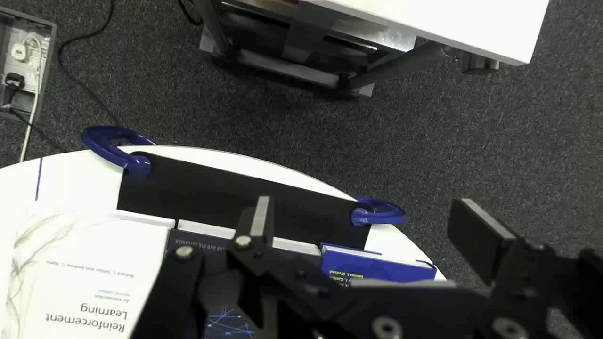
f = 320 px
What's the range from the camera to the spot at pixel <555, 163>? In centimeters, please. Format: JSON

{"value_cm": 142}

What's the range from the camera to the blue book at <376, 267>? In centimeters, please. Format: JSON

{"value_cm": 48}

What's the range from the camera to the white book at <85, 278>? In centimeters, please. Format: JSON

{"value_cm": 43}

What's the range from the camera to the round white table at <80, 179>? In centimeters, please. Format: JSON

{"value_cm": 45}

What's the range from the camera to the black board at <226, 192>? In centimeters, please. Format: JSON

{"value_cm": 48}

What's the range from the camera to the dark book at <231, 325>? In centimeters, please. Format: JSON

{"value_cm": 45}

